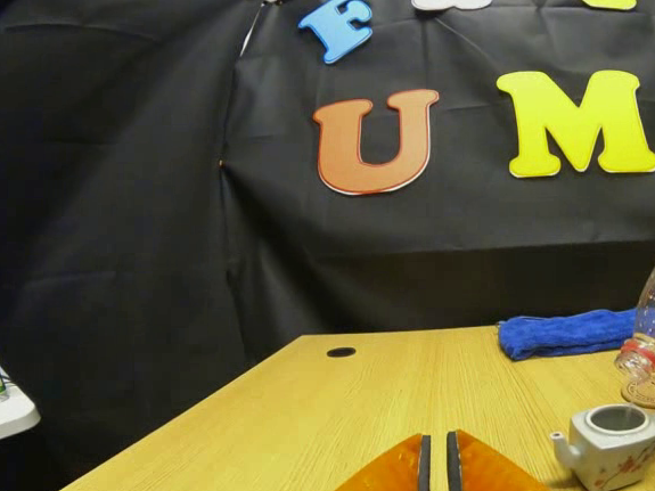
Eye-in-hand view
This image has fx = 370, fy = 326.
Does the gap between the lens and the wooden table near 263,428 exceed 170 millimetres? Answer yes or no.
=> yes
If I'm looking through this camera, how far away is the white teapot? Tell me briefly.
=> 130 millimetres from the camera.
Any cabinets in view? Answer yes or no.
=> no
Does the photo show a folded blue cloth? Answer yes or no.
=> yes
